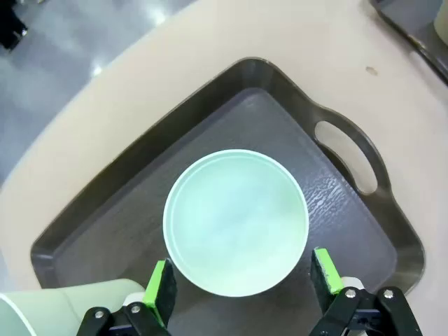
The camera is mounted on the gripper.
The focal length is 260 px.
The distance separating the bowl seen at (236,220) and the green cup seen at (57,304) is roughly 16.7 cm.
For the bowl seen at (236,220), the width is 11.3 cm.
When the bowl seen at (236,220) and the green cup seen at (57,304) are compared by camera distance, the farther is the bowl.
